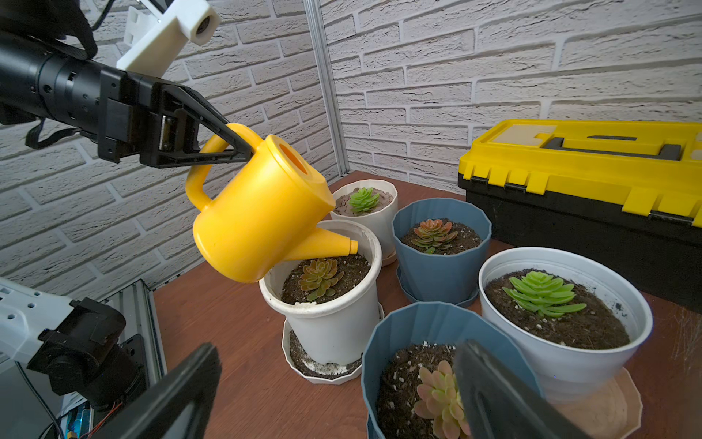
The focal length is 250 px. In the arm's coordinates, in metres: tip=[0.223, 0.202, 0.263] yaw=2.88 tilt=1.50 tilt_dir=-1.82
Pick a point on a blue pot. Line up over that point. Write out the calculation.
Blue pot: pixel (418, 326)
Where the gripper would land: below the image
Offset right in the image ~ 0.051 m
Offset up in the image ~ 0.120 m
Image right, in the arm's axes = (cos(yaw), sin(yaw)) = (cos(2.88), sin(2.88)) = (-0.966, 0.259)
Image up, in the arm's axes = (-sin(yaw), cos(yaw)) = (-0.259, -0.966)
Move = offset right * image right + offset up * image up = 0.051 * (-0.966, 0.259) + 0.120 * (-0.259, -0.966) = (-0.080, -0.103) m
Target = tip + move = (0.223, 0.202) + (-0.080, -0.103) = (0.143, 0.099) m
Distance to move = sqrt((-0.080)**2 + (-0.103)**2) = 0.130 m
Lined up to begin with (within 0.02 m)? 0.130 >= 0.02, so no
